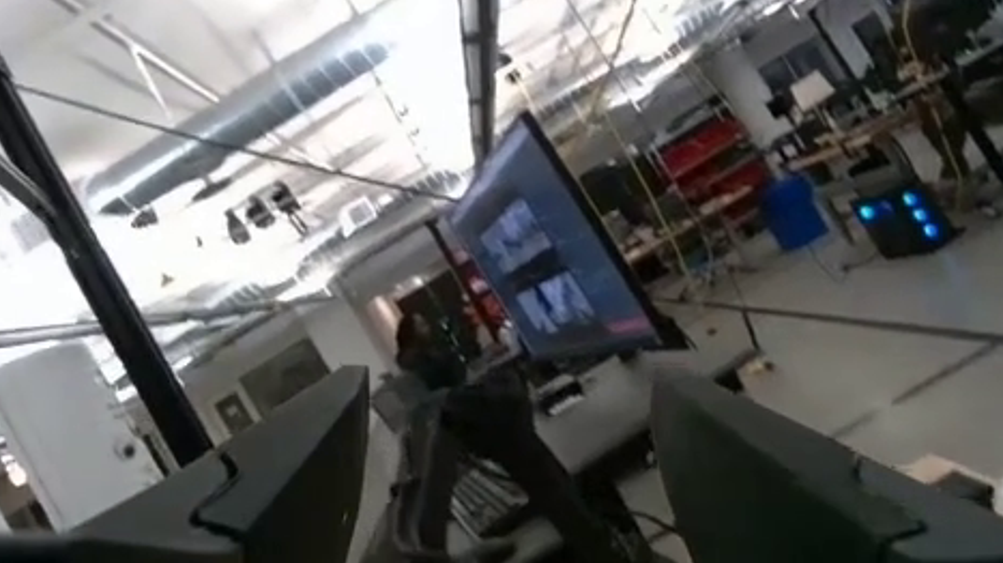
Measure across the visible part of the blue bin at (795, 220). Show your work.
Physical span ≈ 53.0 cm
Opposite edges: (780, 179), (804, 246)
Apparent span = √((804 − 780)² + (246 − 179)²) = 71 px
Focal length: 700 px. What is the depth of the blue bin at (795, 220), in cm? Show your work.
Distance = focal length × physical span / apparent span = 700 × 53.0 / 71 = 522.5 cm
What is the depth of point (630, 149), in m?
5.137
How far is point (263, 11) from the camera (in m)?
3.530
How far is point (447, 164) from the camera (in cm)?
516.7
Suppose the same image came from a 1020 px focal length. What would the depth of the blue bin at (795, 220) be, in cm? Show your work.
Distance = focal length × physical span / apparent span = 1020 × 53.0 / 71 = 761.4 cm
